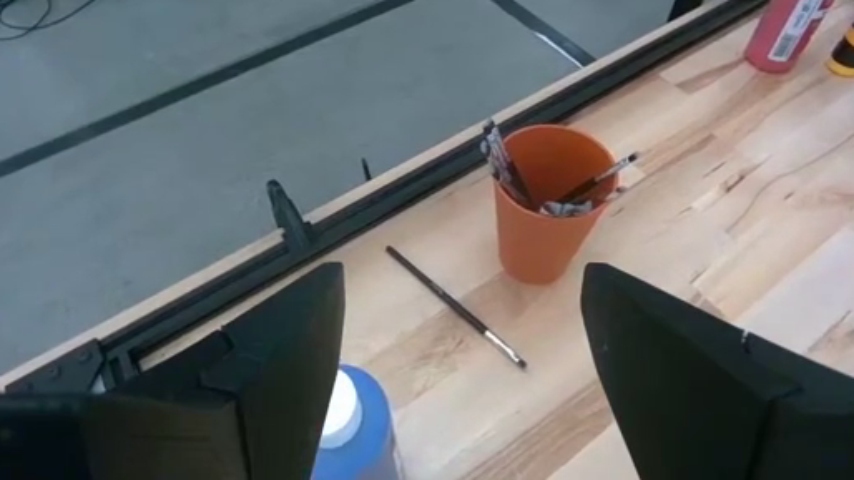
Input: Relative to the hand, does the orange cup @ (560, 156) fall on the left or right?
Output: Going by the photo, right.
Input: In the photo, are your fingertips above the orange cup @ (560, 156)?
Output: No.
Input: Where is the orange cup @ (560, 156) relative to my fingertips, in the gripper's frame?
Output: Shift 3.4 in to the right, 2.2 in down and 10.8 in forward.
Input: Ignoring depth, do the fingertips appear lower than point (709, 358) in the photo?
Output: No.
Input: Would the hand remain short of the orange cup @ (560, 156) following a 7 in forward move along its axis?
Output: yes
